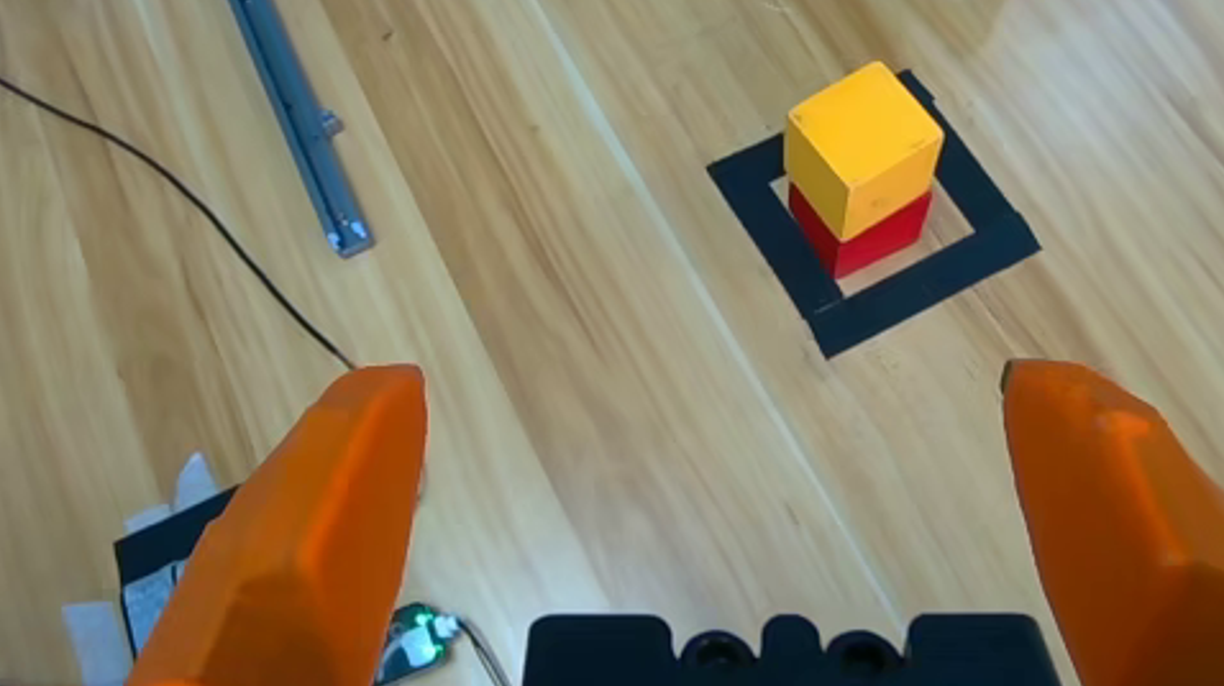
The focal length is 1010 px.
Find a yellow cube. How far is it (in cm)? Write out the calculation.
Pixel: (861, 142)
Edge pixels: (797, 188), (925, 112)
Span in pixels = sqrt((925 - 797)**2 + (188 - 112)**2) = 149 px
Actual span ~ 5.3 cm
Distance from the camera = focal length * actual span / span in pixels = 1010 * 5.3 / 149 = 35.9 cm
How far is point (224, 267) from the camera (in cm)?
43.4
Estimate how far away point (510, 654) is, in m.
0.369
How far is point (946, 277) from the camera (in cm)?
41.2
